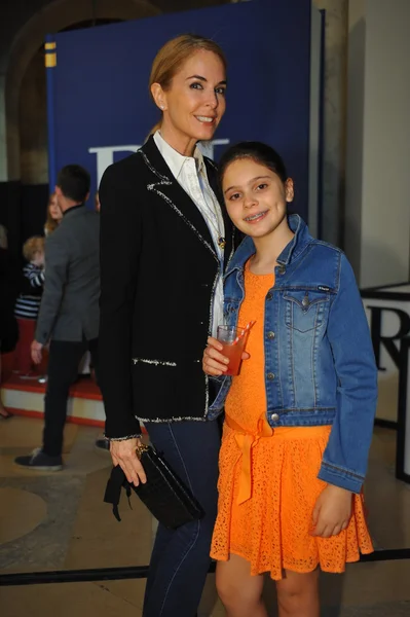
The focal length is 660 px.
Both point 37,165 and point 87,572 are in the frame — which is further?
point 37,165

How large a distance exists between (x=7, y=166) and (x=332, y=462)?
8560 mm

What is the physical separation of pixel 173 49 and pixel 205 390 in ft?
2.76

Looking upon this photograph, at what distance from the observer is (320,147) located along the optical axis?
4.04 m

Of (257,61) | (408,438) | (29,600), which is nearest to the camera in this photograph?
(29,600)

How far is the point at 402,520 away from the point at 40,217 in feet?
25.6

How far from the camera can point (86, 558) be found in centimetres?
263

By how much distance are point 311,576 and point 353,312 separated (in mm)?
629

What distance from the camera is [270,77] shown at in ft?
12.8

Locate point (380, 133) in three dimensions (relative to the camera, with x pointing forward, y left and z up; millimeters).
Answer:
(4551, -1207, 1203)

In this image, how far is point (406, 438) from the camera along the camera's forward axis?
3.35m

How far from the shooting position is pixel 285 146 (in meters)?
3.94

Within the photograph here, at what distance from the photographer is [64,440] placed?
13.8 ft

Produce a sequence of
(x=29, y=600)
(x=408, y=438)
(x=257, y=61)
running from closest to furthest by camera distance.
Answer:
(x=29, y=600) < (x=408, y=438) < (x=257, y=61)

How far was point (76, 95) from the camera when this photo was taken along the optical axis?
14.9ft

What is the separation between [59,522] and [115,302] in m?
1.80

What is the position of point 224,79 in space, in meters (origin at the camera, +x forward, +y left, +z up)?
(1.68, -0.05, 0.58)

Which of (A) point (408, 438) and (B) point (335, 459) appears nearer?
(B) point (335, 459)

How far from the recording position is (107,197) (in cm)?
155

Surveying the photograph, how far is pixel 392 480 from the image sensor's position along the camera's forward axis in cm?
340

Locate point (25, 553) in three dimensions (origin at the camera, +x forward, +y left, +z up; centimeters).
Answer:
(268, 73, -99)

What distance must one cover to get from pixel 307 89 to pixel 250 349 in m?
2.71

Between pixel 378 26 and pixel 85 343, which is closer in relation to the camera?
pixel 85 343
